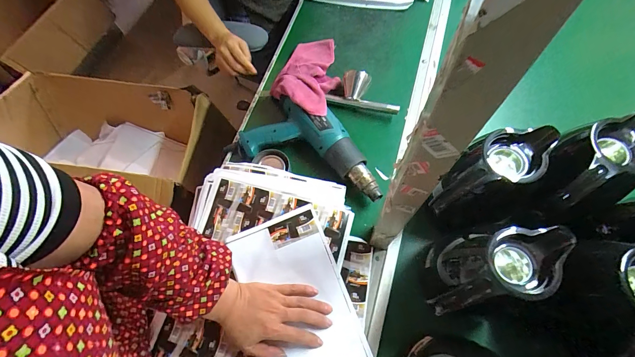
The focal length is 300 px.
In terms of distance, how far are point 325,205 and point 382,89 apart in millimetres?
404

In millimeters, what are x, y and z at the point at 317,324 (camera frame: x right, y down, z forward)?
(0, 224, 464)

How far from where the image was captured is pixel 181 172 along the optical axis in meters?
1.38

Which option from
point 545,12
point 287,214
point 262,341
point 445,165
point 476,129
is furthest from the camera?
point 287,214

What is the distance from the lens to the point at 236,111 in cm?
138.4

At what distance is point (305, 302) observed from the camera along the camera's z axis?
0.47 metres

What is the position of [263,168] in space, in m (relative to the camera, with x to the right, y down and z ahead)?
(-0.102, -0.019, 0.572)

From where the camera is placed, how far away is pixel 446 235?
1.660 ft

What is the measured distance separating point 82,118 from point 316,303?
49.55 inches

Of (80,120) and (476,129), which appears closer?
(476,129)

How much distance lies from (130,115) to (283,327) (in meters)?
1.12

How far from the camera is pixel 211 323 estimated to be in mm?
482

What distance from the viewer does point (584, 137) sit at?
403 millimetres

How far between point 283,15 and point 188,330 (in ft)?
3.16

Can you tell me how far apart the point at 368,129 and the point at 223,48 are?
391 mm

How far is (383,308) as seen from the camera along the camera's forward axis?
1.661 feet

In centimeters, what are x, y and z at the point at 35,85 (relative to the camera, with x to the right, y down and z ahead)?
(-101.3, -33.4, 108.9)

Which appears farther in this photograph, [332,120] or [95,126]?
[95,126]

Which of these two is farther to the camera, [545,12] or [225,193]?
[225,193]

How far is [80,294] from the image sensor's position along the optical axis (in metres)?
0.24

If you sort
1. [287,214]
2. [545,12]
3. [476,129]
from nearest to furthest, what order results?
[545,12]
[476,129]
[287,214]

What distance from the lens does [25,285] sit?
20.0cm

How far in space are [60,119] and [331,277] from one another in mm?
1304
